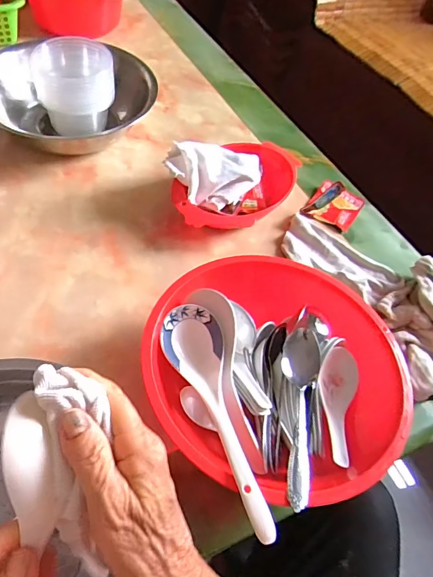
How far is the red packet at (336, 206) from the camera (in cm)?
61.2
